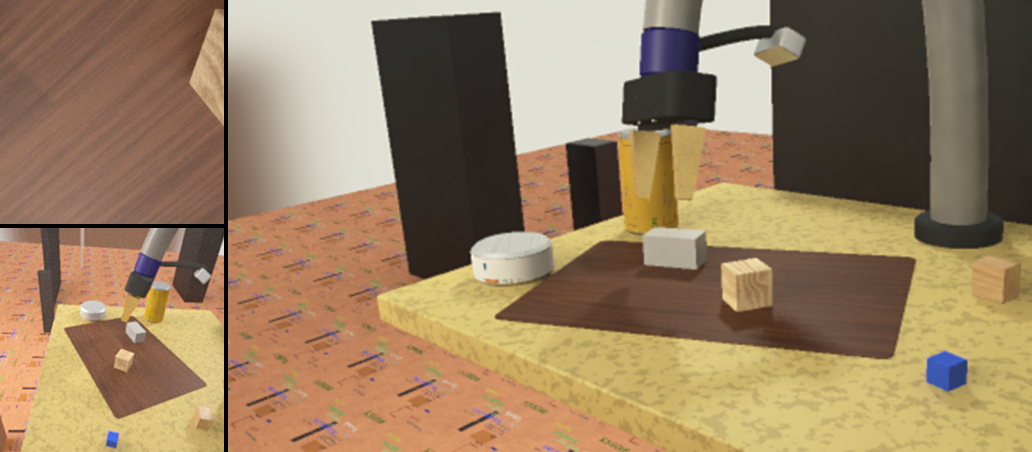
### At what distance from the camera does pixel <62, 182> appear?
27.8 cm

### Tell me the distance between the camera and pixel <155, 29>.
24.6 cm

### Tell me the distance between the camera and pixel <77, 185>.
28.2 cm

### From the camera, how far is pixel <16, 135>?
25.4 cm

### how far away is pixel <62, 182> from pixel <131, 78>
5.8 cm

### Any idea how far pixel <16, 135> is from pixel <77, 185>?
4.3 cm

### If I drew a straight line from pixel <55, 141> to pixel <155, 131>, how long would it be?
4.6 cm

